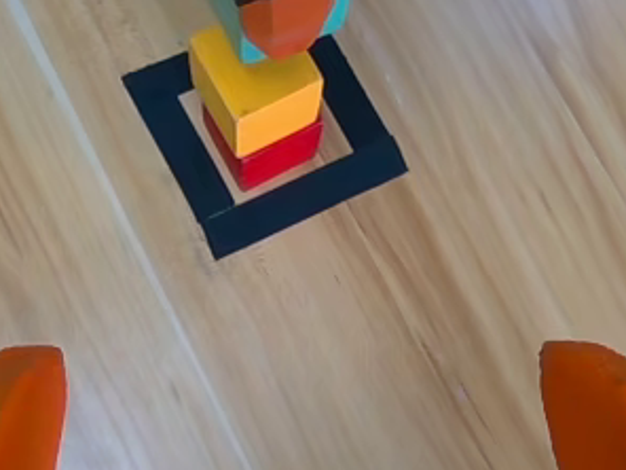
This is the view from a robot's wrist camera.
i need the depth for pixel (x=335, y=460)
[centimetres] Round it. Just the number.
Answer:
36
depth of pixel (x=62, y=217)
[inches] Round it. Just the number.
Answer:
15
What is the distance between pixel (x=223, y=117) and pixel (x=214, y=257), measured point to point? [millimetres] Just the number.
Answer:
74
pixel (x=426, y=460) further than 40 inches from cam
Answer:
nope
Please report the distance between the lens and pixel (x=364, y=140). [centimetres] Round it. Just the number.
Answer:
41
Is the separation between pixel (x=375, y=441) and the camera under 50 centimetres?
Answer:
yep
